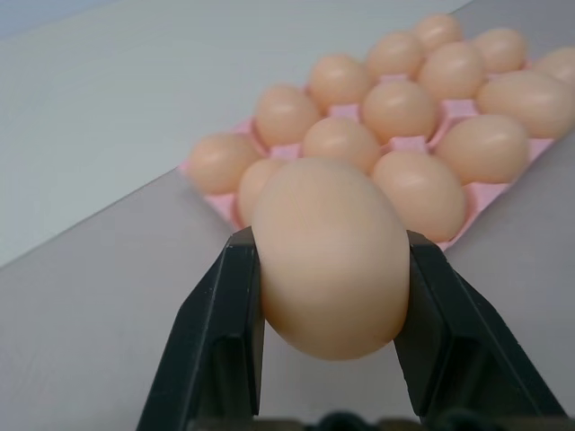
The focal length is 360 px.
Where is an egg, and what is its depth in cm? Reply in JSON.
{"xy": [330, 235], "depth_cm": 7.3}
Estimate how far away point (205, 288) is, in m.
0.07
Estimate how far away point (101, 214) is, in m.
0.22
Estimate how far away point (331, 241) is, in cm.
7.2
